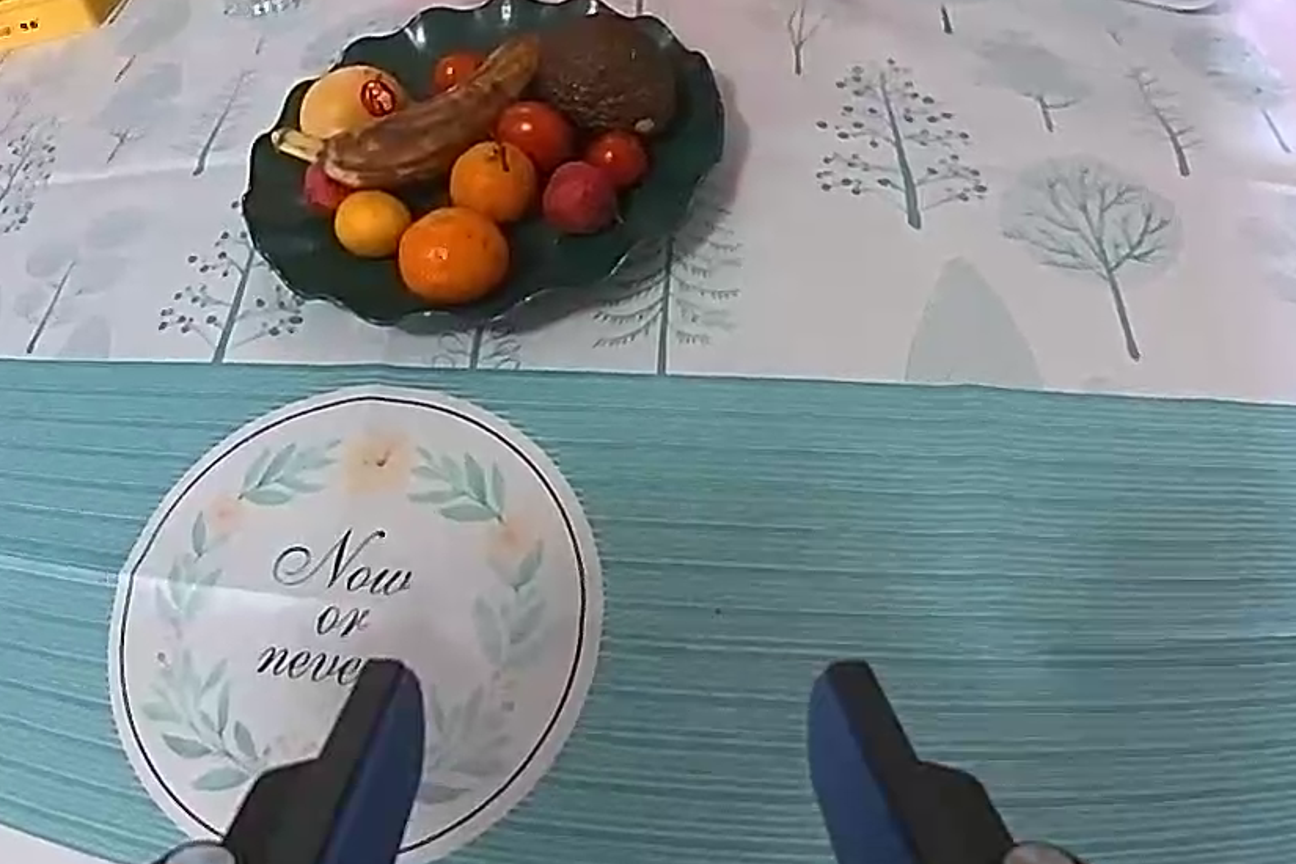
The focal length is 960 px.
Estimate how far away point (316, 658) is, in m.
0.343
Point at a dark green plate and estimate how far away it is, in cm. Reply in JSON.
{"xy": [292, 233], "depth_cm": 44.0}
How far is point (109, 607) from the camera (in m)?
0.361
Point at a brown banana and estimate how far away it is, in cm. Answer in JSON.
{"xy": [406, 148], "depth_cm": 42.3}
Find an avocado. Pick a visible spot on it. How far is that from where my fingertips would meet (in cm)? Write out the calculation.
Where the fingertips would meet: pixel (623, 696), depth ≈ 12.9 cm
Avocado: pixel (607, 71), depth ≈ 42.7 cm
Forward = object depth − fingertip depth = 42.7 − 12.9 = 29.8 cm
Right of the fingertips ≈ -0.5 cm
Down from the fingertips ≈ -20.5 cm
Straight-line distance = √(forward² + right² + down²) = √(29.8² + (-0.5)² + (-20.5)²) = 36.2 cm
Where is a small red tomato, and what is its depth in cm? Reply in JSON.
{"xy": [615, 148], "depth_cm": 43.5}
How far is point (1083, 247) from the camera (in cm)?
41.1
